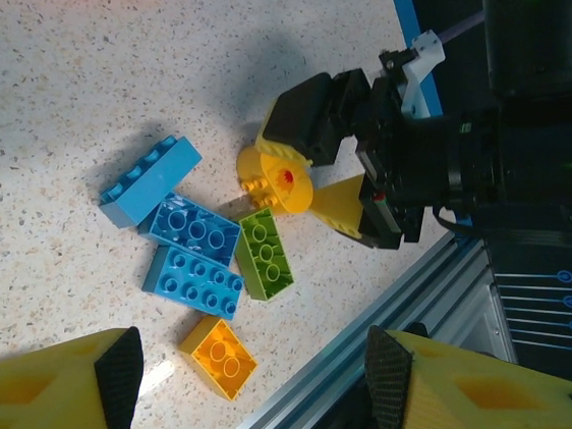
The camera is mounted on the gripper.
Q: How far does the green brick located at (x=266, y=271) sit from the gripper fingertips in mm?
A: 203
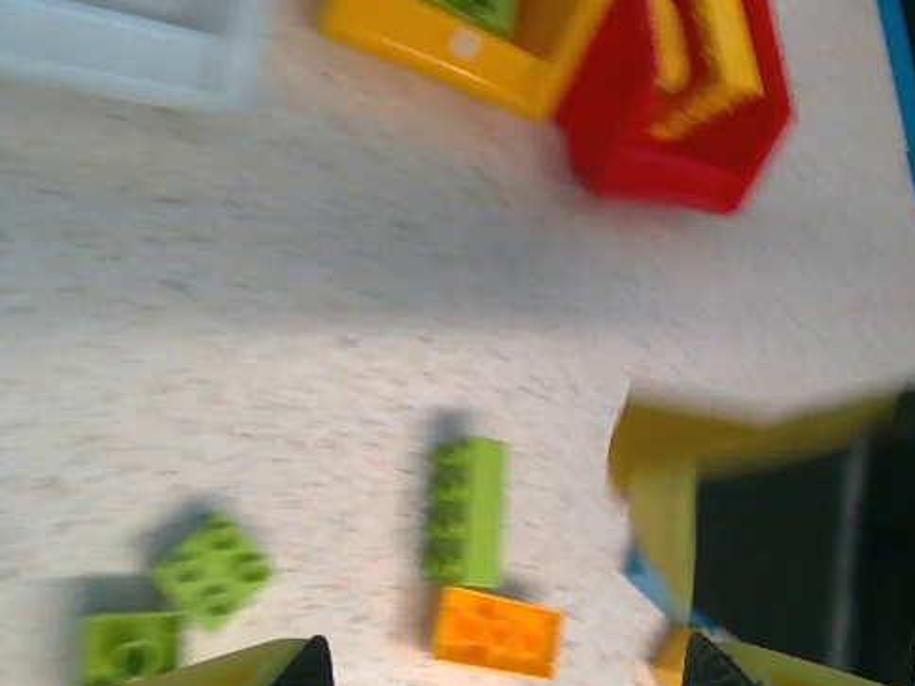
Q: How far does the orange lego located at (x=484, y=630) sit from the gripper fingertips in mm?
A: 235
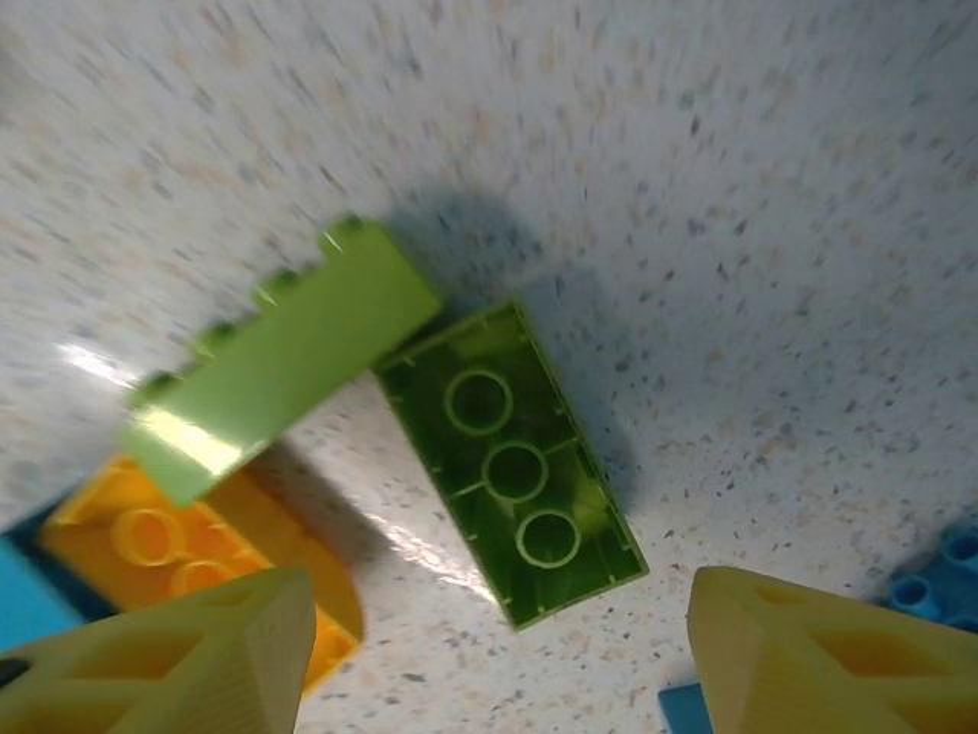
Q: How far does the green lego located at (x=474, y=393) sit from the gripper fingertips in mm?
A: 41
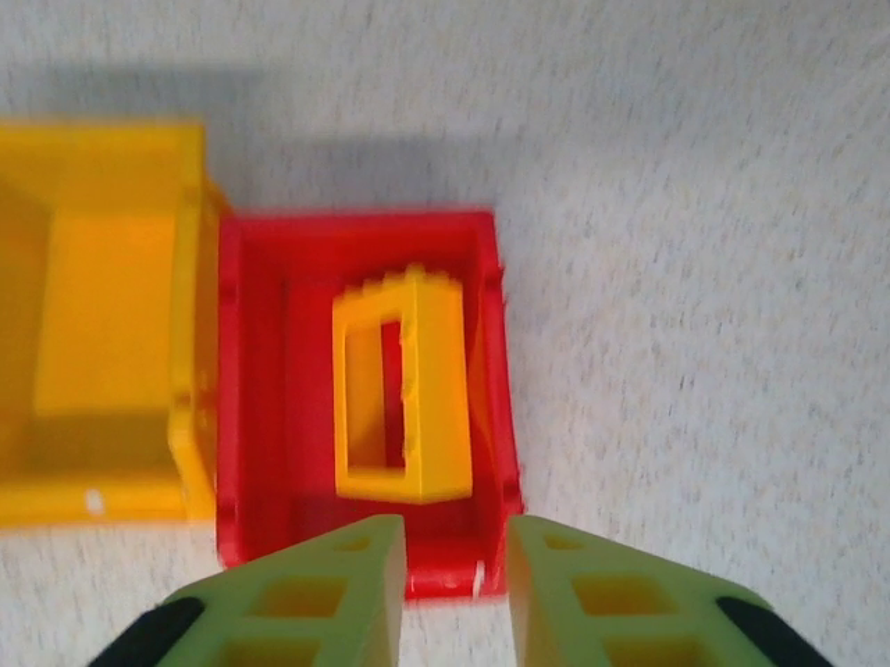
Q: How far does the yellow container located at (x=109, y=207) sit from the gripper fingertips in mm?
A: 289
